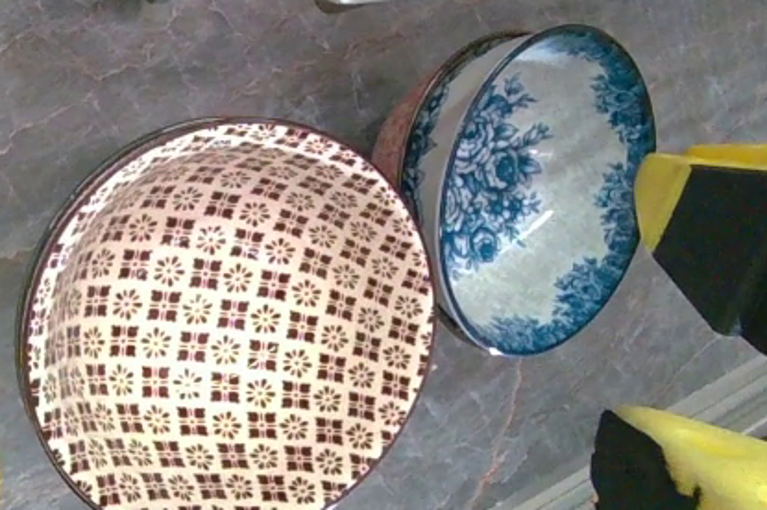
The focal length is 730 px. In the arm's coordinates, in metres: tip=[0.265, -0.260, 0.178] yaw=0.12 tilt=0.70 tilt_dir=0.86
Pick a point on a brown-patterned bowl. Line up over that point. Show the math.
Brown-patterned bowl: pixel (226, 335)
Spot straight below the gripper: (63, 310)
Error right in the picture: about 0.059 m
Error up in the picture: about -0.018 m
Picture right, in the arm's axes = (cos(yaw), sin(yaw)) = (cos(0.12), sin(0.12)) = (0.993, 0.120)
Picture up, in the arm's axes = (-sin(yaw), cos(yaw)) = (-0.120, 0.993)
Move = error right * picture right + error up * picture up = 0.059 * (0.993, 0.120) + (-0.018) * (-0.120, 0.993) = (0.061, -0.011) m
Target = tip + move = (0.265, -0.260) + (0.061, -0.011) = (0.326, -0.271) m
Distance to move = sqrt(0.061^2 + (-0.011)^2) = 0.062 m
Lined up before moving (within 0.02 m)? 0.062 >= 0.02, so no
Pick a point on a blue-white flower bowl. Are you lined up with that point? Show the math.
Blue-white flower bowl: pixel (540, 187)
Spot straight below the gripper: (63, 310)
Error right in the picture: about 0.193 m
Error up in the picture: about 0.028 m
Picture right, in the arm's axes = (cos(yaw), sin(yaw)) = (cos(0.12), sin(0.12)) = (0.993, 0.120)
Picture up, in the arm's axes = (-sin(yaw), cos(yaw)) = (-0.120, 0.993)
Move = error right * picture right + error up * picture up = 0.193 * (0.993, 0.120) + 0.028 * (-0.120, 0.993) = (0.188, 0.051) m
Target = tip + move = (0.265, -0.260) + (0.188, 0.051) = (0.453, -0.209) m
Distance to move = sqrt(0.188^2 + 0.051^2) = 0.195 m
Lined up (within 0.02 m)? 0.195 >= 0.02, so no
